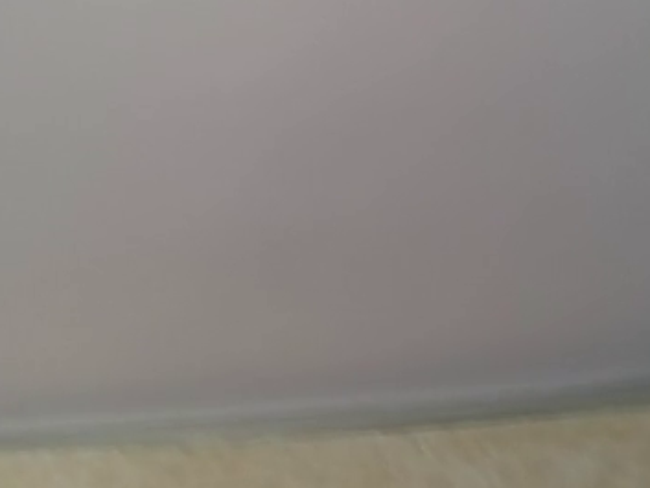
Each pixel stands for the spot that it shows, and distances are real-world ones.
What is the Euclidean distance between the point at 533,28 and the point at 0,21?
Best guess: 32.8 centimetres.

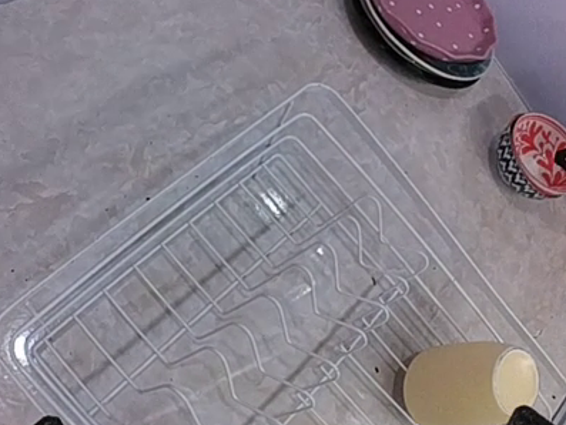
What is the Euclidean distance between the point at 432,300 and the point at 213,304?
Best guess: 23.3 centimetres.

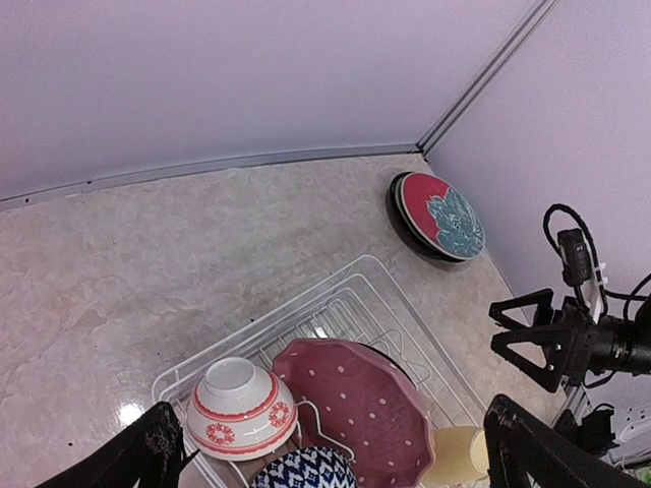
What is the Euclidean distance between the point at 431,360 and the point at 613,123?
Best guess: 59.6 centimetres.

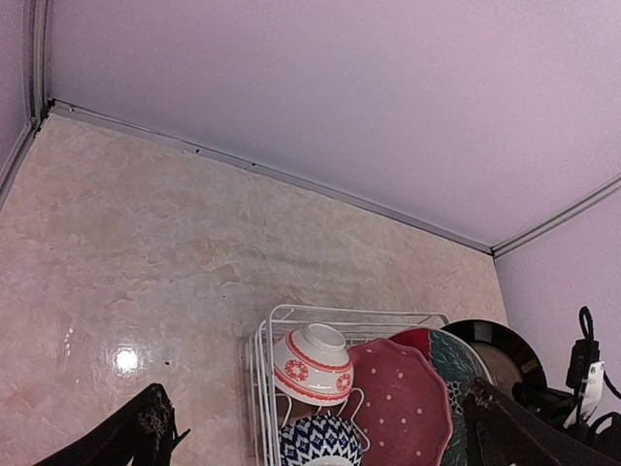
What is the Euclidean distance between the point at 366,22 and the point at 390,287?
Best guess: 45.2 centimetres.

